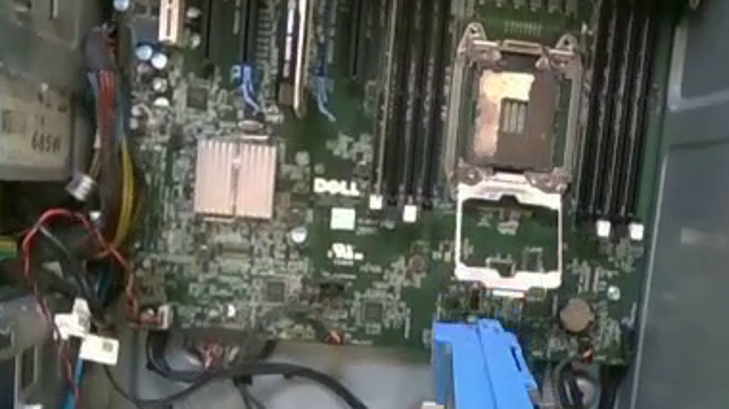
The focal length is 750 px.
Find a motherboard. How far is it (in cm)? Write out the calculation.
Position in the image: (399, 31)
Opposite edges: (132, 58), (658, 98)
Apparent size = sqrt((658 - 132)^2 + (98 - 58)^2) = 528 px
Physical size ≈ 30.4 cm
Distance = focal length * physical size / apparent size = 750 * 30.4 / 528 = 43.2 cm
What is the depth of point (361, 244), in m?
0.444
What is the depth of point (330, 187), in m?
0.437
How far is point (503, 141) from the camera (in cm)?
44.3
